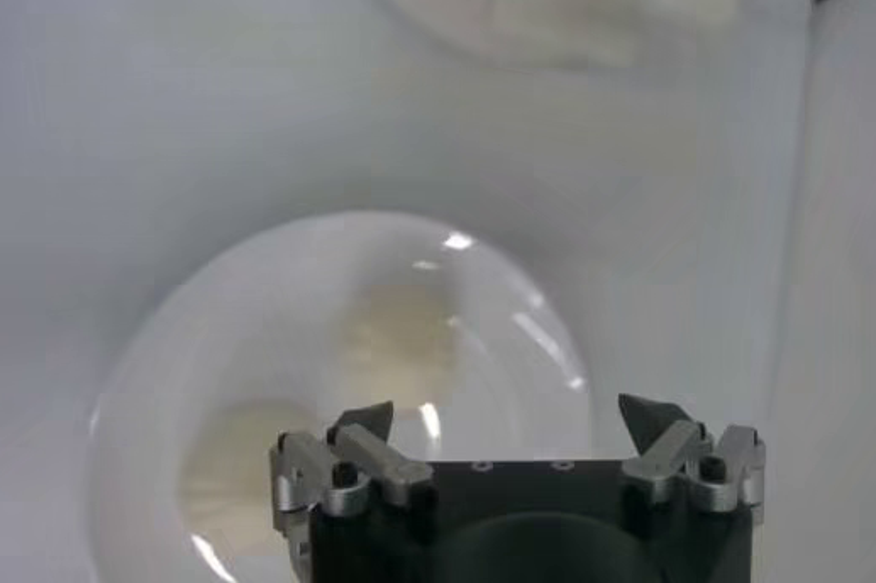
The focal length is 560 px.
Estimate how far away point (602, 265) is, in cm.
44.4
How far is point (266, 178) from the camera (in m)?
0.353
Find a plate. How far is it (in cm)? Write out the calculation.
Position in the image: (361, 309)
Edges: (86, 486), (542, 294)
Size in the image = √((542 − 86)² + (486 − 294)²) = 495 px
Real size ≈ 30.5 cm
Depth = focal length × real size ÷ size in the image = 560 × 30.5 ÷ 495 = 34.5 cm
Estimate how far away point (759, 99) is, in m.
0.495
